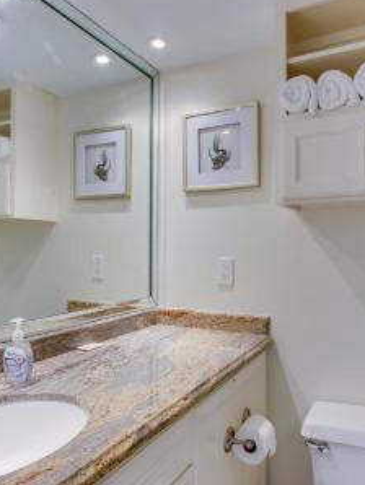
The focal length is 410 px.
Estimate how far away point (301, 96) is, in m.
1.373
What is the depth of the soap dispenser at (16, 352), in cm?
110.8
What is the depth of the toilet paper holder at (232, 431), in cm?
130.0
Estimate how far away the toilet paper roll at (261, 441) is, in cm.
129.4
